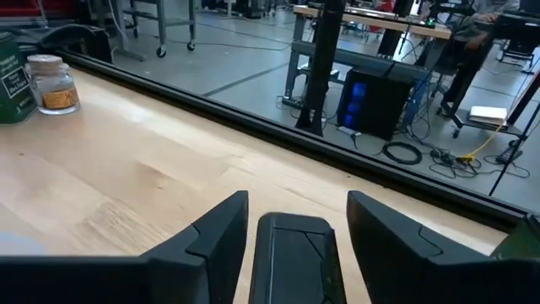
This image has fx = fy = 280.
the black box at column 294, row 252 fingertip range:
0.02 metres
